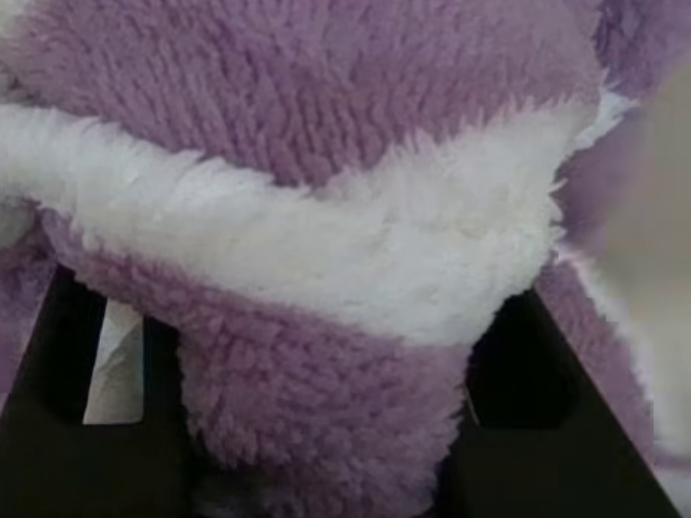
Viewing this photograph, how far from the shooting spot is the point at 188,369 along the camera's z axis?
8.8cm

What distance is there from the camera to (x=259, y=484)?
90 mm

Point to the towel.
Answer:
[295,79]

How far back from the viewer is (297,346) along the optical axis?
8.5cm

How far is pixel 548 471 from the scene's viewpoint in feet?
0.286

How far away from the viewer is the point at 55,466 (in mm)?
81

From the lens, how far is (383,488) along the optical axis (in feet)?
0.288
